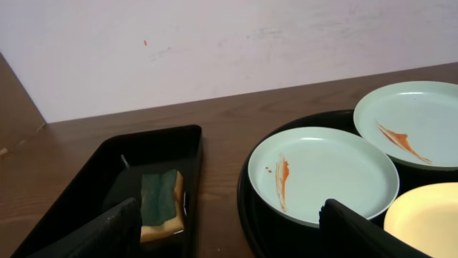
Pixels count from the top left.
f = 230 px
[request] From the camera's view, to reach the tray @ column 250, row 216, which way must the back plate @ column 415, row 122 travel horizontally?
[reply] left
[request] State which side of the image the yellow plate @ column 426, row 218 should be moved toward to align with the gripper.
[reply] left
[request] To head to the yellow plate @ column 426, row 218, should the back plate @ column 415, row 122 move down or up in the image?
[reply] down
[request] Does the yellow plate @ column 426, row 218 lie closer to the camera than the back plate @ column 415, row 122, or farther from it?
[reply] closer
[request] In the camera frame, which vertical direction should the end effector take to avoid the tray @ column 250, row 216: down or up?
[reply] up
